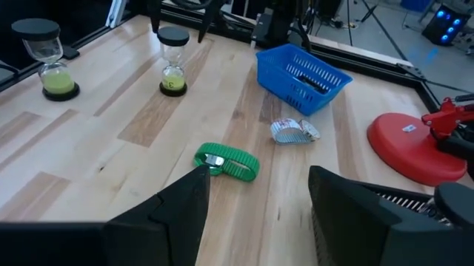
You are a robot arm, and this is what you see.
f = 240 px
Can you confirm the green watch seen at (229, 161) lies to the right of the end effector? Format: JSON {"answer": false}
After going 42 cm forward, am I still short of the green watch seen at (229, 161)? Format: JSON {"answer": false}
